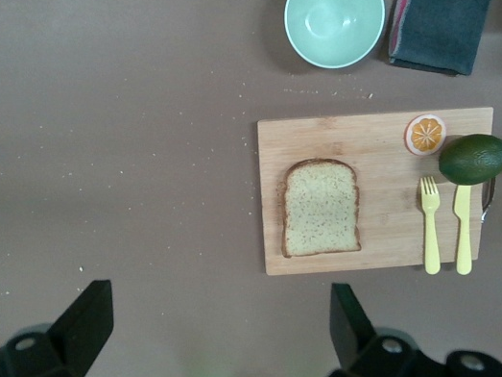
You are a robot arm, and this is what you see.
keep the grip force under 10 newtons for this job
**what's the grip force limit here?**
10 newtons

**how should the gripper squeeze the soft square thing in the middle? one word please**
gently

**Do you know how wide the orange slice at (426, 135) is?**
around 5.8 cm

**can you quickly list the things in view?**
bread, avocado, orange slice, fork, knife, cutting board, bowl, cloth

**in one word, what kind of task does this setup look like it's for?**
cooking

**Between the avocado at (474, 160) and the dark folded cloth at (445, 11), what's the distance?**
around 19.5 cm

